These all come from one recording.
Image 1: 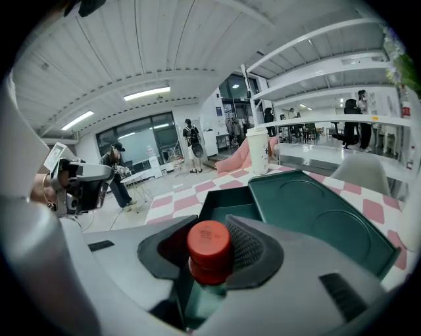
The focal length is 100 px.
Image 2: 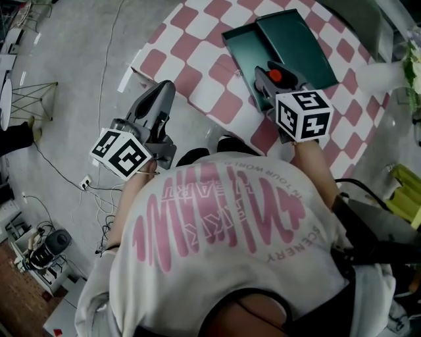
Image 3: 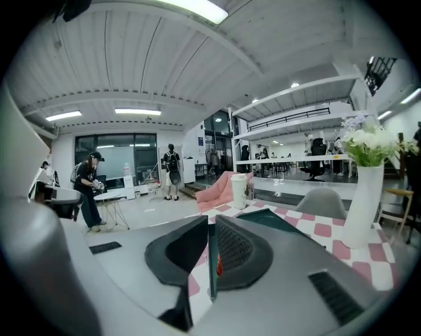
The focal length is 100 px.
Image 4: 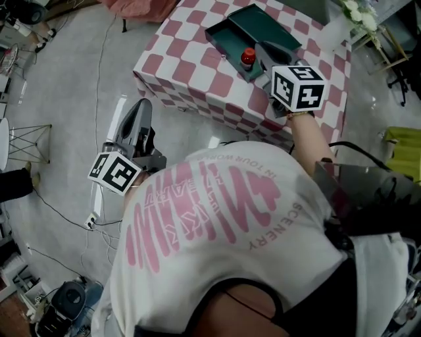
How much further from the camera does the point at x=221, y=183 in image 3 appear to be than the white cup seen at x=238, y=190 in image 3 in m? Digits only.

1.176

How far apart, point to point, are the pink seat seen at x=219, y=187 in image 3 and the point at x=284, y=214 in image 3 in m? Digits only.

1.298

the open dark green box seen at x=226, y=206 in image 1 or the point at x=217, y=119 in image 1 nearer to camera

open dark green box seen at x=226, y=206 in image 1

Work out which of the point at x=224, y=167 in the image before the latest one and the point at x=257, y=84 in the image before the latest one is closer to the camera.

point at x=257, y=84 in the image before the latest one

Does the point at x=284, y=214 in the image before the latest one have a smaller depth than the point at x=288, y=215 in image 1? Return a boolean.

false

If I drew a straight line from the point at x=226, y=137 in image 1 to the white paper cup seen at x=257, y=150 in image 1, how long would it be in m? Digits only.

4.710

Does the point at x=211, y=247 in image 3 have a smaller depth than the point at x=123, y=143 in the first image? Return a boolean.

true

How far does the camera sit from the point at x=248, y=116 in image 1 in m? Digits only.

5.413

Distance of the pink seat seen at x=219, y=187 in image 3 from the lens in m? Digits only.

1.669

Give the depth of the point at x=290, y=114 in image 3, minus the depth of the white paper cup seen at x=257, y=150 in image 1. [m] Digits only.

3.997

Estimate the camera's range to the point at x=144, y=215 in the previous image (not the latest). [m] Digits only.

1.967

